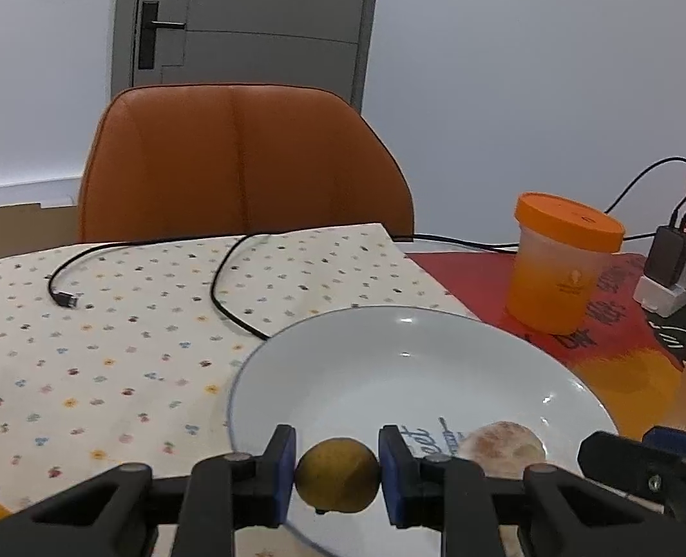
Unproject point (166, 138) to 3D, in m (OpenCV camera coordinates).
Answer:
(-0.213, -0.174, 0.541)

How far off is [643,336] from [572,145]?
578mm

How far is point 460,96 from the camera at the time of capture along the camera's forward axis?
3.895ft

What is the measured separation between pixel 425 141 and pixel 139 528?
1.39 meters

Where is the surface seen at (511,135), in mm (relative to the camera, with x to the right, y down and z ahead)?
(390, -339, 1037)

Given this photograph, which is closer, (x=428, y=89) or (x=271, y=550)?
(x=271, y=550)

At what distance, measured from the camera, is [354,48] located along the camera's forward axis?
1594mm

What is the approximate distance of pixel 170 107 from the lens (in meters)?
0.55

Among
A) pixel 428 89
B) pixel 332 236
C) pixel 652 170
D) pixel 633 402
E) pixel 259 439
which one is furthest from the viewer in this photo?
pixel 428 89

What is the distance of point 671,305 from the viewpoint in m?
0.47

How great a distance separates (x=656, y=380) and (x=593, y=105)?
657mm

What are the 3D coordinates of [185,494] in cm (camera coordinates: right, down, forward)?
(-3.0, 4.0, 8.1)

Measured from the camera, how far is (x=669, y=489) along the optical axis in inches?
4.19

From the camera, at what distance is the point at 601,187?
816 millimetres

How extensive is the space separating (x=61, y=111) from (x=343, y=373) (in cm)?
150.3

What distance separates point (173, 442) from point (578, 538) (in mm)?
216

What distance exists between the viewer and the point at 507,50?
39.24 inches

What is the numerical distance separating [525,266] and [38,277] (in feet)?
1.43

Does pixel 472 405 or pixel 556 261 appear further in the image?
pixel 556 261

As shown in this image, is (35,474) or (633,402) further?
(633,402)

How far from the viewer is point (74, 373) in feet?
0.87

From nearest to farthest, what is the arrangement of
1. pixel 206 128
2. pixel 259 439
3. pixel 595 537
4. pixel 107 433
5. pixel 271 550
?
pixel 595 537
pixel 271 550
pixel 259 439
pixel 107 433
pixel 206 128

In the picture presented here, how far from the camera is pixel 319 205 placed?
2.235 ft
